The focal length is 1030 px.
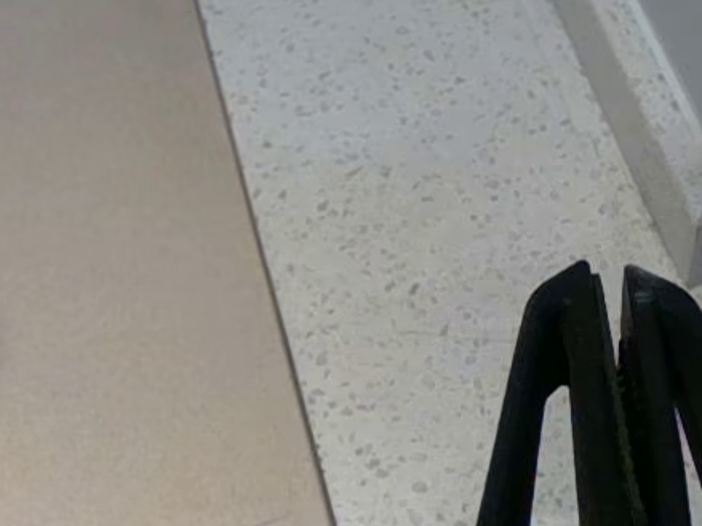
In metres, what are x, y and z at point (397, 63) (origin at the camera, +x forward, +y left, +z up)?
(0.405, -0.019, 0.076)

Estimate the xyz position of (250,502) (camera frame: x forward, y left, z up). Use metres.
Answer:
(0.322, 0.030, -0.074)

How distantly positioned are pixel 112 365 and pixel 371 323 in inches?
3.38

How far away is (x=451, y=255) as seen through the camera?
356mm

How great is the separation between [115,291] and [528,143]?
15.3cm

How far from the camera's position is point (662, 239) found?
13.44 inches

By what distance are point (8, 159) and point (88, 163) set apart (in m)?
0.03

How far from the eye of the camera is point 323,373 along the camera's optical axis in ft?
1.12

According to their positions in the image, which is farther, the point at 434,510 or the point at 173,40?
the point at 173,40

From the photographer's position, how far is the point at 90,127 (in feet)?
1.34

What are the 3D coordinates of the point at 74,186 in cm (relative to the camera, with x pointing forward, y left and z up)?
(39.6, 9.8, 2.7)

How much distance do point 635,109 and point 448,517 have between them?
14.4 centimetres

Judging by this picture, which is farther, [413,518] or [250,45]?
[250,45]

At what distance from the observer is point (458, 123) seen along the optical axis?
0.38 metres

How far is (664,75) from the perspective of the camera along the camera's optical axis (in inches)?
12.85

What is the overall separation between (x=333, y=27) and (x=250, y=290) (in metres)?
0.12

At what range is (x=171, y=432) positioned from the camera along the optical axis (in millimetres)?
339

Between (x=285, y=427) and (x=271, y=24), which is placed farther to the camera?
(x=271, y=24)

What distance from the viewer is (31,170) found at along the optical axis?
0.40 metres

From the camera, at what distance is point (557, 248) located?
1.144 ft

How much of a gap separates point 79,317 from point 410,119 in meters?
0.14
